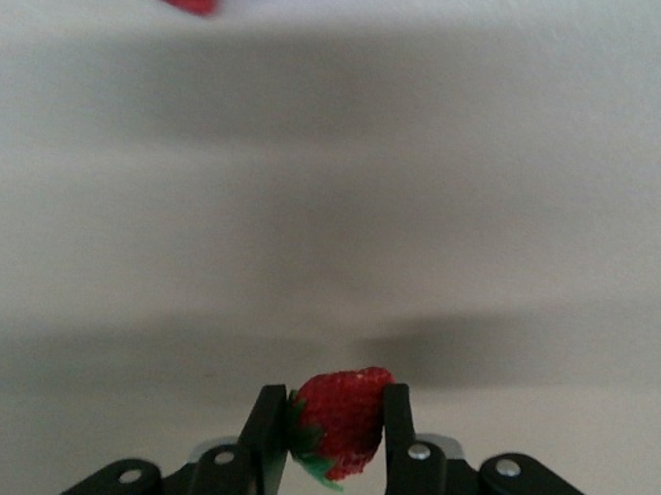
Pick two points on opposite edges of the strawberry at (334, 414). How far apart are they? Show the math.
Physical size: about 3.2 cm
Endpoints: (321, 482), (344, 370)
Size in pixels = sqrt((344 - 321)^2 + (482 - 370)^2) = 114 px
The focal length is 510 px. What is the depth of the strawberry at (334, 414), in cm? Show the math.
Distance = focal length * physical size / size in pixels = 510 * 3.2 / 114 = 14.3 cm
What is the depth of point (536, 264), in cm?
16.5
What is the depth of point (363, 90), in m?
0.15
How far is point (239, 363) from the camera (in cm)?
18.9
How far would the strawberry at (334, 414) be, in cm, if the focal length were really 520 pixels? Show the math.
Distance = focal length * physical size / size in pixels = 520 * 3.2 / 114 = 14.6 cm
